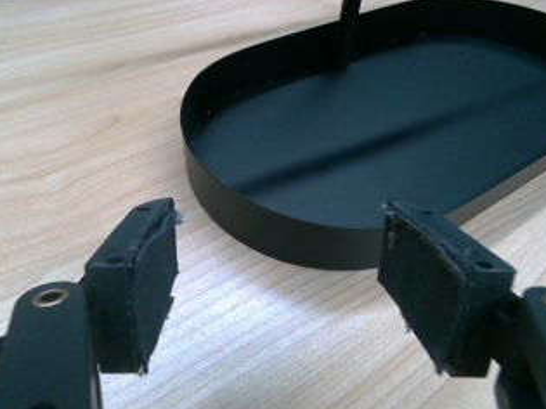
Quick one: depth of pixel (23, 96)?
9.2 inches
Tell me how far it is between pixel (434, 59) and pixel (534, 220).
6.1 inches
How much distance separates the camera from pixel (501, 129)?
9.6 inches
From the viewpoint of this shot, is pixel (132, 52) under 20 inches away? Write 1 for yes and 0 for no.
1
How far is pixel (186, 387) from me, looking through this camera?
5.1 inches
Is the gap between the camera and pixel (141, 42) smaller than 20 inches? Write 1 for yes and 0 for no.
1
